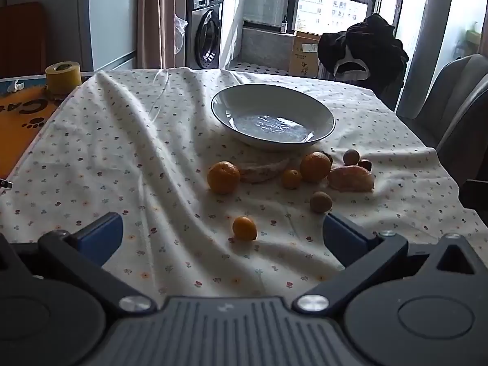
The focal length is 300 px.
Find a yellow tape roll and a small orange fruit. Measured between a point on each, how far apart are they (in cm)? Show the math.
Yellow tape roll: at (63, 76), depth ≈ 55.7 cm
Small orange fruit: at (244, 228), depth ≈ 30.3 cm
Difference in the image plane ≈ 41.9 cm
Depth difference = 55.7 − 30.3 = 25.4 cm
Straight-line distance = √(difference in the image plane² + depth difference²) = √(41.9² + 25.4²) = 49.0 cm
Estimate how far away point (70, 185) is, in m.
0.350
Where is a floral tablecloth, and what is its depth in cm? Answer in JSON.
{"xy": [130, 155], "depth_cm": 41.3}
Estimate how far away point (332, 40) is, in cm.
133.1
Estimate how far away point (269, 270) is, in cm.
27.7
